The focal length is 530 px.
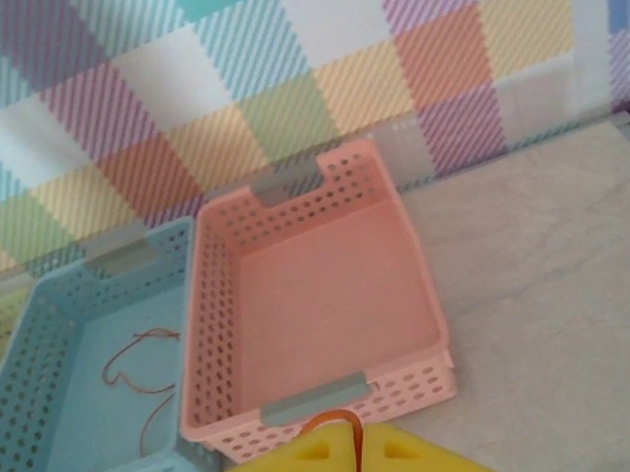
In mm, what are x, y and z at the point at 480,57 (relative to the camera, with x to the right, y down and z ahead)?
(173, -186, 551)

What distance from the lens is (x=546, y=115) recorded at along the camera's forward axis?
1.964ft

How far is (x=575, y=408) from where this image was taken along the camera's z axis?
369 millimetres

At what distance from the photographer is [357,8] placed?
0.51 m

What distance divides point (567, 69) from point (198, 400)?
0.50 metres

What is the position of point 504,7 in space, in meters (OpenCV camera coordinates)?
(0.188, -0.226, 0.520)

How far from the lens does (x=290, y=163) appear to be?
619 mm

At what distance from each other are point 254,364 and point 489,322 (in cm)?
22.6

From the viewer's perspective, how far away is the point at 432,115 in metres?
0.59

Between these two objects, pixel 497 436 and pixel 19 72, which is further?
pixel 19 72

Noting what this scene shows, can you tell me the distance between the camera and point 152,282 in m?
0.65

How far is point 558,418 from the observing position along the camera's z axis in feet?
1.21

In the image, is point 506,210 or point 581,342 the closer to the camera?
point 581,342

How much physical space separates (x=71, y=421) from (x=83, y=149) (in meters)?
0.29

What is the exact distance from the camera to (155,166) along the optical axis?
0.61 metres

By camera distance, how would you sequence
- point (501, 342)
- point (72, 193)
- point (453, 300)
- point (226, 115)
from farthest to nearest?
1. point (72, 193)
2. point (226, 115)
3. point (453, 300)
4. point (501, 342)

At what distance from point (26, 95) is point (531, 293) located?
0.52m

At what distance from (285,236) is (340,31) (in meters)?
0.23

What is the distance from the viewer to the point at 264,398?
1.589 feet

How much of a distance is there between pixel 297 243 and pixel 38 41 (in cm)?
32.2

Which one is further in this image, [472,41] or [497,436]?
[472,41]

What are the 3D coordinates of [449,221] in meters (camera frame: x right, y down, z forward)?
(0.142, -0.015, 0.555)

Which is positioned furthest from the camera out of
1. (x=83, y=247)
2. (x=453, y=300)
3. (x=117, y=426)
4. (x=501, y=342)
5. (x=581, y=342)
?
(x=83, y=247)
